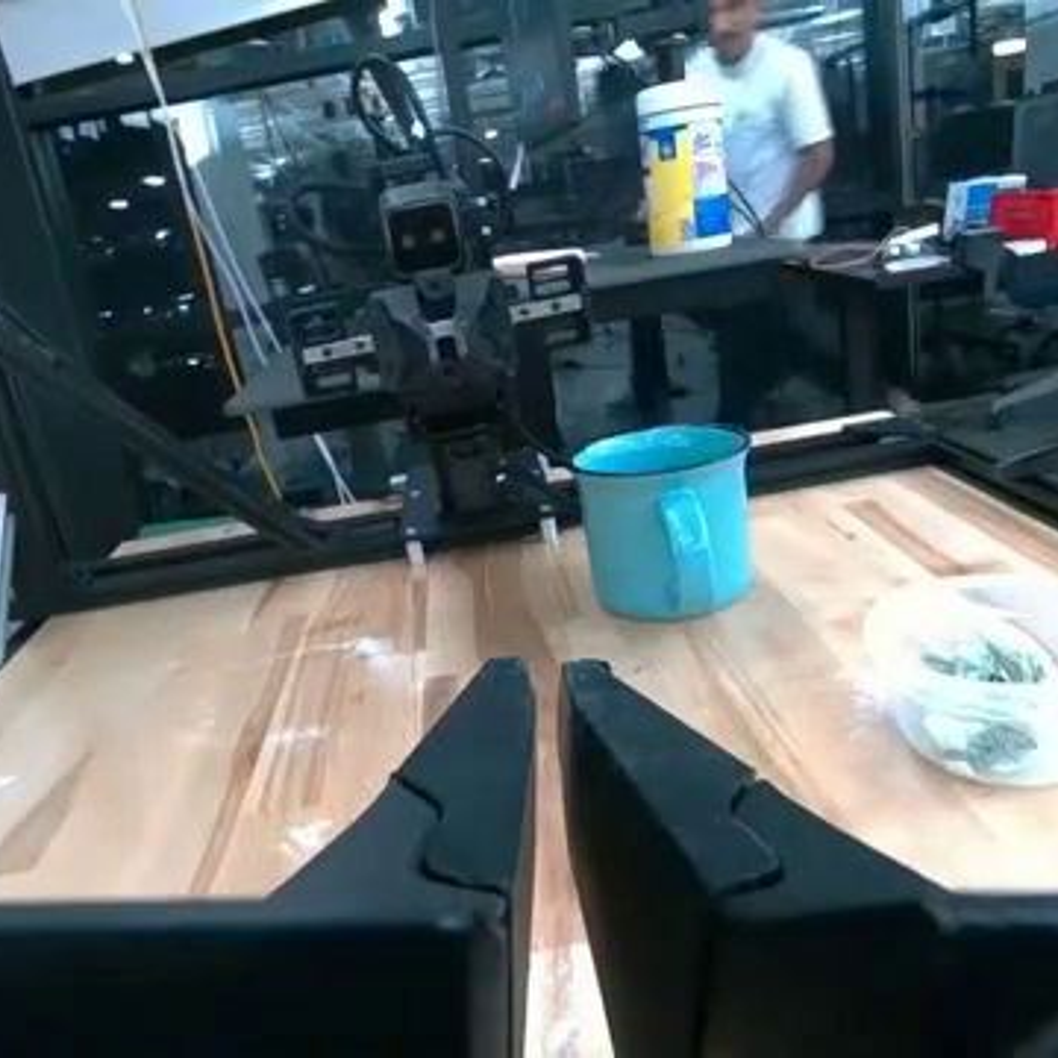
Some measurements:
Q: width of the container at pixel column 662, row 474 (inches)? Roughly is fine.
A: 4in or so.
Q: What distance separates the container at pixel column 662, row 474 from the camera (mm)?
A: Around 538mm.
